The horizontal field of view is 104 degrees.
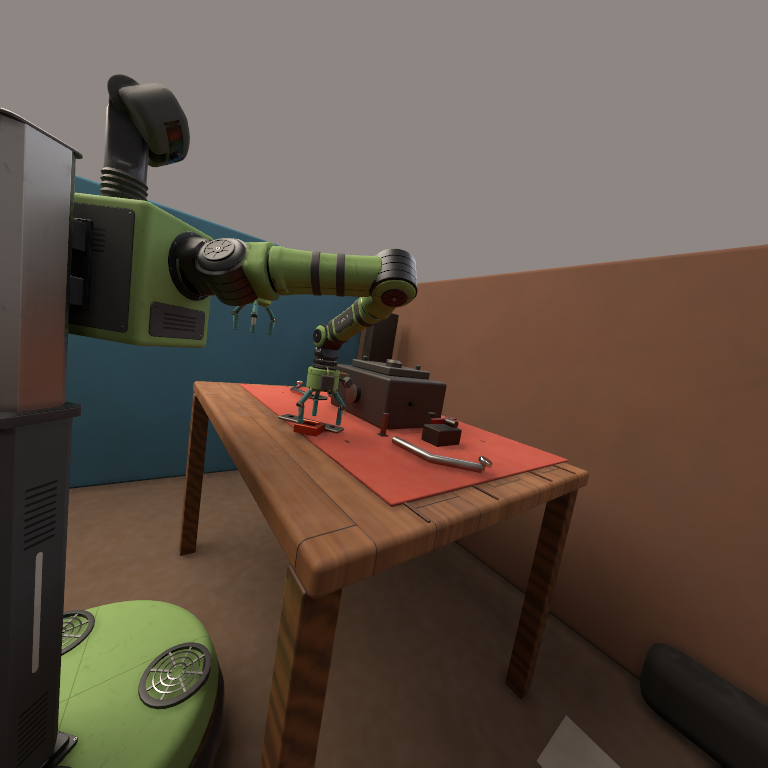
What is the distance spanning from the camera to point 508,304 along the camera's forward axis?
5.173 feet

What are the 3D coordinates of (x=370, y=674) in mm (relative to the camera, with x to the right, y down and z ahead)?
(-44, 943, 976)

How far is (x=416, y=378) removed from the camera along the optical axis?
1.096 metres

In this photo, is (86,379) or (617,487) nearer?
(617,487)

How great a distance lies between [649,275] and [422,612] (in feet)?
5.249

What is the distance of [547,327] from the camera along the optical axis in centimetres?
141.6

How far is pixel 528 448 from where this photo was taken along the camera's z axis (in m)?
1.033

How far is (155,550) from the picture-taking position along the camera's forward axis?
1.344 meters

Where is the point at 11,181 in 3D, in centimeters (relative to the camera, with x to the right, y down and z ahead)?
(-45.8, -24.9, 37.0)

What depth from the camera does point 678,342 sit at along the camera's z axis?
41.88 inches

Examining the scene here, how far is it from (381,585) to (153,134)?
1.619 meters

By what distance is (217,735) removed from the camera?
0.688m

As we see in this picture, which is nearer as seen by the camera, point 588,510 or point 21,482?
point 21,482

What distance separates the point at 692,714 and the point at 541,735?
46.8cm

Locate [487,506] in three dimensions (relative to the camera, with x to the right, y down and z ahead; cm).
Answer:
(19.7, 23.3, 57.3)

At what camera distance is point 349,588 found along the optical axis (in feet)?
4.289

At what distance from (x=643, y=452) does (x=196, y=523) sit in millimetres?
1857

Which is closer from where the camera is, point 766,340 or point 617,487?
point 766,340

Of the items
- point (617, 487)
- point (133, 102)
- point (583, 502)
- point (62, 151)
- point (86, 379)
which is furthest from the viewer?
point (86, 379)

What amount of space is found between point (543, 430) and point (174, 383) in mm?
2117

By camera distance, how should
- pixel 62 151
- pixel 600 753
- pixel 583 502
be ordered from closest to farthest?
pixel 62 151 → pixel 600 753 → pixel 583 502

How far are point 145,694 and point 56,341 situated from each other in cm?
74.5

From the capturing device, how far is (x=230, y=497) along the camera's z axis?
1854 millimetres
